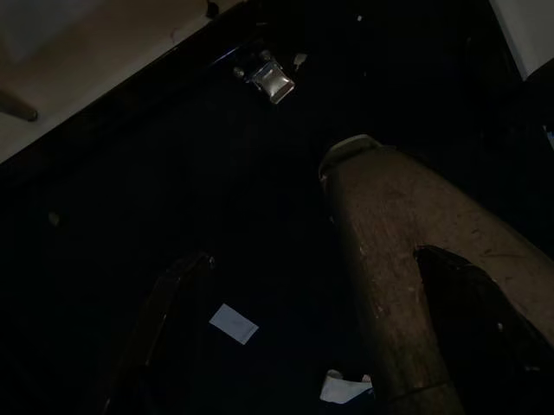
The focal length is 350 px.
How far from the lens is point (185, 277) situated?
88 mm

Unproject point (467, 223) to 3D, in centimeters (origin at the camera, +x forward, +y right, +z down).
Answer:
(11.8, 6.3, 0.6)

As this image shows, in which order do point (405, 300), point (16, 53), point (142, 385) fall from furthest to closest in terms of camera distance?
1. point (16, 53)
2. point (405, 300)
3. point (142, 385)

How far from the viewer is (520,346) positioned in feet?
0.217

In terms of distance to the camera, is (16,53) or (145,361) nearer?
(145,361)

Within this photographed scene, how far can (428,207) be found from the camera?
128 millimetres

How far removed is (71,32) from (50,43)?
25 mm

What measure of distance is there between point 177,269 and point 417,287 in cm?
6.9

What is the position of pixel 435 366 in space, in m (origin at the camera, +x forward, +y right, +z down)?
(0.091, 0.040, 0.041)

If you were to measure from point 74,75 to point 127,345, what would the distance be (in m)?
0.392

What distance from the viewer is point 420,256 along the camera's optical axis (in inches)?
4.18

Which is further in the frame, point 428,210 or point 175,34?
point 175,34

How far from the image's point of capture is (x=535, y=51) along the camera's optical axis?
369mm

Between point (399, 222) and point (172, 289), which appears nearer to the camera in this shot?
point (172, 289)

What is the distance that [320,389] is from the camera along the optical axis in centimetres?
52.2

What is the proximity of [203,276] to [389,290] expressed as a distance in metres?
0.056

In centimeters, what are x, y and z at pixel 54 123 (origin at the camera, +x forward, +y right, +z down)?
(38.5, -24.7, -9.2)

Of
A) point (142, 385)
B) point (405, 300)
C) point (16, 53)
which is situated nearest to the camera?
point (142, 385)

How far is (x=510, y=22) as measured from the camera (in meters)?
0.362

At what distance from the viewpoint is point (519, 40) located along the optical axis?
0.367m

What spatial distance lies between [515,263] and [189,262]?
9.6 cm

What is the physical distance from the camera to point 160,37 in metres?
0.370

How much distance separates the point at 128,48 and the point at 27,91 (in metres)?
0.116
